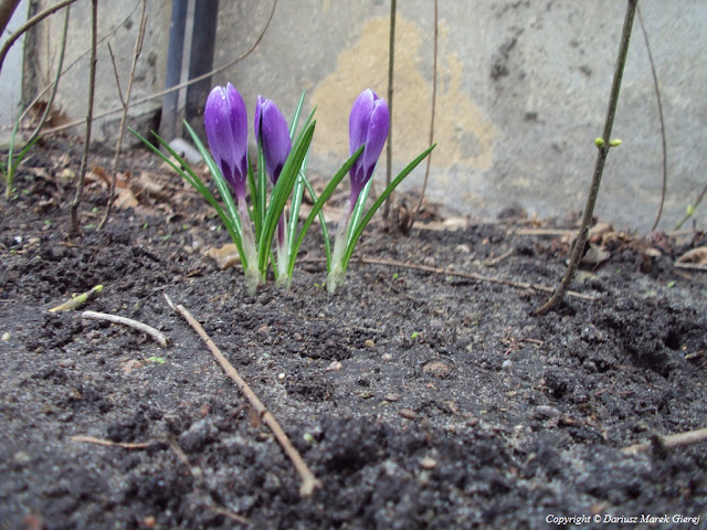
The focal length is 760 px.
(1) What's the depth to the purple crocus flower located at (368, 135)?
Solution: 29.4 centimeters
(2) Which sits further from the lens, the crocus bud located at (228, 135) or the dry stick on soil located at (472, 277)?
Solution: The dry stick on soil
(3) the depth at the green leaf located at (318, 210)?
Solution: 29.6 centimeters
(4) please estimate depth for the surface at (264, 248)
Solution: 29.7 centimeters
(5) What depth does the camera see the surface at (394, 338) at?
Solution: 28.0 centimeters
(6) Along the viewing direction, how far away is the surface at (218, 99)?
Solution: 27.8 centimeters
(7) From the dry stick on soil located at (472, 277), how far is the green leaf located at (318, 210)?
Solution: 9.0 centimeters
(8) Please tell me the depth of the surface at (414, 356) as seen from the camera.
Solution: 26.9 centimeters
